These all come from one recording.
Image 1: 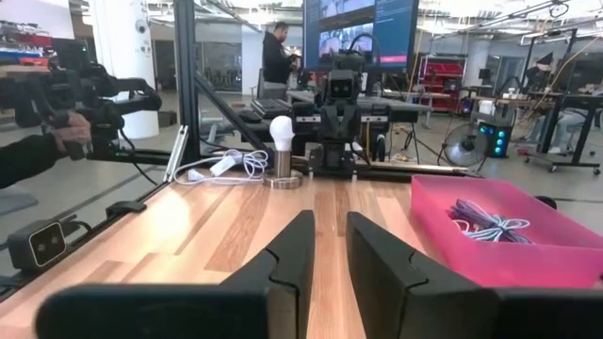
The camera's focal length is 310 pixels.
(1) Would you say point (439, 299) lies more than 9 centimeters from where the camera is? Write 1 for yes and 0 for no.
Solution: 0
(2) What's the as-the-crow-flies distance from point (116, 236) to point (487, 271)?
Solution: ~51.8 centimeters
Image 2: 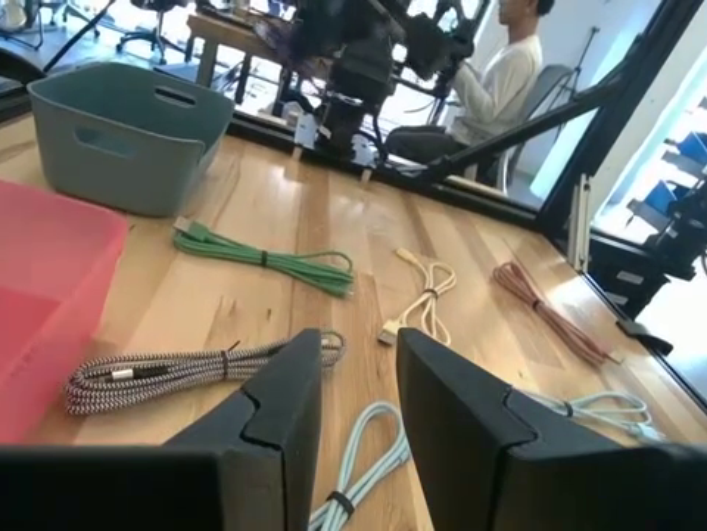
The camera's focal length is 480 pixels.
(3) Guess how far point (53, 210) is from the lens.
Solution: That's 24.6 centimeters.
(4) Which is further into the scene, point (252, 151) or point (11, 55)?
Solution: Point (252, 151) is farther.
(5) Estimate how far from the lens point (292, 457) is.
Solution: 6.4 centimeters or so.
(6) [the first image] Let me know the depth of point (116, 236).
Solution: It's about 45.8 centimeters away.
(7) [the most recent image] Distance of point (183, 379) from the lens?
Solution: Around 25.8 centimeters.
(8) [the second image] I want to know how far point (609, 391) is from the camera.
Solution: Estimated at 42.8 centimeters.
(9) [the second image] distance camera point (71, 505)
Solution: Point (71, 505) sits about 3.5 centimeters away.
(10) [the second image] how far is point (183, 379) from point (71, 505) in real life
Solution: Around 23.9 centimeters.
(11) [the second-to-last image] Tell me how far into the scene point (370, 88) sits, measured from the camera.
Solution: The depth is 137.3 centimeters.
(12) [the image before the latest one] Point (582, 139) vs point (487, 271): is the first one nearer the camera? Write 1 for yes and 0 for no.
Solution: 0
